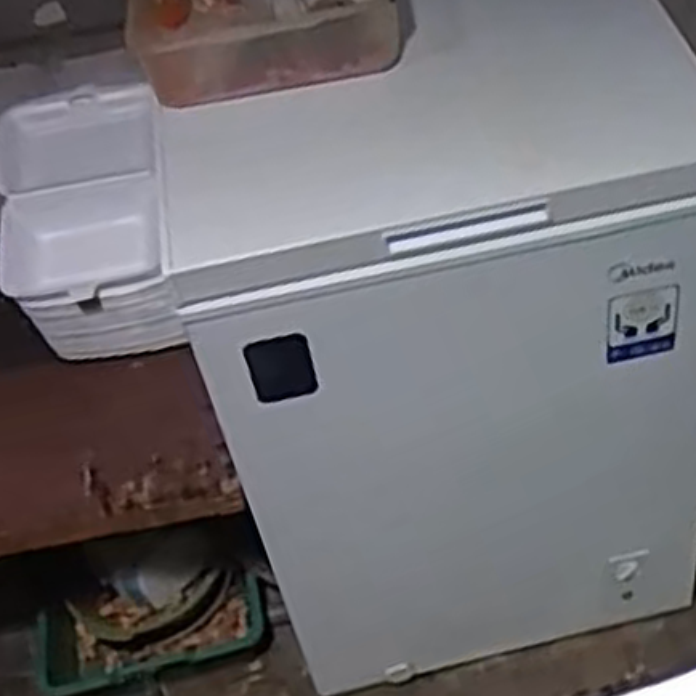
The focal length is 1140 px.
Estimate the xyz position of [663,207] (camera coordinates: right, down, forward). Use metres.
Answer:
(0.296, -0.132, 1.042)

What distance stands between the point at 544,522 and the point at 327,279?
0.535 meters

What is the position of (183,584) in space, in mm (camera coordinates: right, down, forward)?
(-222, 323, 1617)

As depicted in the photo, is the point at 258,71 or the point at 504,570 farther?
the point at 504,570

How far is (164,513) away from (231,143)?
16.52 inches

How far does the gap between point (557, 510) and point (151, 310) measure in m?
0.549

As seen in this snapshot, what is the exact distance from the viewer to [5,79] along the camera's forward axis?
1426 mm

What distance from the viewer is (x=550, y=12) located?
1.308 meters

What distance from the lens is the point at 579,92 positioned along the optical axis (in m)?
1.314

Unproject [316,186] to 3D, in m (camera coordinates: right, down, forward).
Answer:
(-0.036, -0.197, 1.388)

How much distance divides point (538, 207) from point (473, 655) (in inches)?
31.12

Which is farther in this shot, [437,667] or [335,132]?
[437,667]

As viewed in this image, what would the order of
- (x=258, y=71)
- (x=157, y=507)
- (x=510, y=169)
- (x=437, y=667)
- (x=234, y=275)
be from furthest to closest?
(x=437, y=667)
(x=510, y=169)
(x=157, y=507)
(x=258, y=71)
(x=234, y=275)

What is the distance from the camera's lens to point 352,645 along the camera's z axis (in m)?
1.563

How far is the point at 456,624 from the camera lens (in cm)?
155.4

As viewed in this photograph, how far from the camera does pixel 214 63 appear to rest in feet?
3.670

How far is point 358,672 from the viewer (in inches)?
63.03

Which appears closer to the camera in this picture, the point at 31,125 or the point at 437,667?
the point at 31,125

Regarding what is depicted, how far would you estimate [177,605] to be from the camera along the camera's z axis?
1637mm

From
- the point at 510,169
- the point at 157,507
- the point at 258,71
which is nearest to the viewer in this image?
the point at 258,71

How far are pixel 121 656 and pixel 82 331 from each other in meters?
0.567

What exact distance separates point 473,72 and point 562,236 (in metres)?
0.310

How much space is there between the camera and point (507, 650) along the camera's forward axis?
159.1cm
